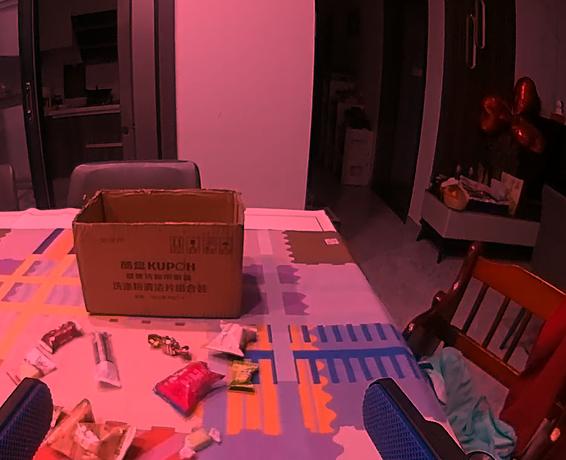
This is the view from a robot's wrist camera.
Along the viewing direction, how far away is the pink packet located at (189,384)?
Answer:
37.9 cm
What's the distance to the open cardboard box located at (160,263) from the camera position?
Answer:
48.5 cm
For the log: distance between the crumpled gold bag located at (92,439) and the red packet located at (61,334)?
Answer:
20.8 cm
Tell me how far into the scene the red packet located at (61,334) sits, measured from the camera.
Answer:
43.6 cm
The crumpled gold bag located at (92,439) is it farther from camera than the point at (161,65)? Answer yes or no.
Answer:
No
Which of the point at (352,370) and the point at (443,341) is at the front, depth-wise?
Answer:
The point at (352,370)
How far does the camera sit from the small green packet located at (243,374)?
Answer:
42.2 cm
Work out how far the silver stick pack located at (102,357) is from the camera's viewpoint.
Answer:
40.8 cm
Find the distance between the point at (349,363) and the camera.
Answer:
47.6 cm
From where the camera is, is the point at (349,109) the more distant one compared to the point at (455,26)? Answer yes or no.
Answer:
Yes
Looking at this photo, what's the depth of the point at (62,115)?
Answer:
318.2 cm
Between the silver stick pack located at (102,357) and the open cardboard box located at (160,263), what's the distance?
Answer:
14.8 cm
